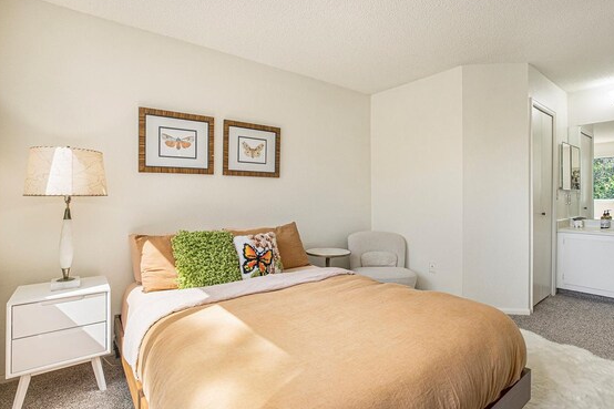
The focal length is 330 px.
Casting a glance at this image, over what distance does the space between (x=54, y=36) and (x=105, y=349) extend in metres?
2.19

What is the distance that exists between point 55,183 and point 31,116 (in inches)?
28.2

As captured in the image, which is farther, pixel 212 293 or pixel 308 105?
pixel 308 105

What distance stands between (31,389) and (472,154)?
4.12m

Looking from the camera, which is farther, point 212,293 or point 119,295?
point 119,295

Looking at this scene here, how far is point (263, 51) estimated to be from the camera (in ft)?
10.1

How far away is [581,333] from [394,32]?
3102 millimetres

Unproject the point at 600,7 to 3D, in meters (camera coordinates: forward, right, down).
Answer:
(2.39, 2.15, -1.45)

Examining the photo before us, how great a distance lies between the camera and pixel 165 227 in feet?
9.11

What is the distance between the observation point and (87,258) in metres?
2.44

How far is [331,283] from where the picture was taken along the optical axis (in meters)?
2.34

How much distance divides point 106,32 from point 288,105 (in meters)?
1.72

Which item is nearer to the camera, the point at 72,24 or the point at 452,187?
the point at 72,24

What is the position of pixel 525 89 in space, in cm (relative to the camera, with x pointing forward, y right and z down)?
(337, 226, -119)

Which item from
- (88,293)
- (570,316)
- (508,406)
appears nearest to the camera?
(508,406)

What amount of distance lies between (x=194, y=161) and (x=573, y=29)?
3394 millimetres

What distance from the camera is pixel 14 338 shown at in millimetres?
1792

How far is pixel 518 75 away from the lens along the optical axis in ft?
11.1

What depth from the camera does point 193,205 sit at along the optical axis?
2.94 metres

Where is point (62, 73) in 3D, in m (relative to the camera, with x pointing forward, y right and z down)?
(2.36, -1.76, -0.94)

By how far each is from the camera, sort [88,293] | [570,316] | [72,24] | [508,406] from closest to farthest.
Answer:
[508,406] → [88,293] → [72,24] → [570,316]

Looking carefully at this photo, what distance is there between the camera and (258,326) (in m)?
1.57

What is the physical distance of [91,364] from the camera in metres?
2.28
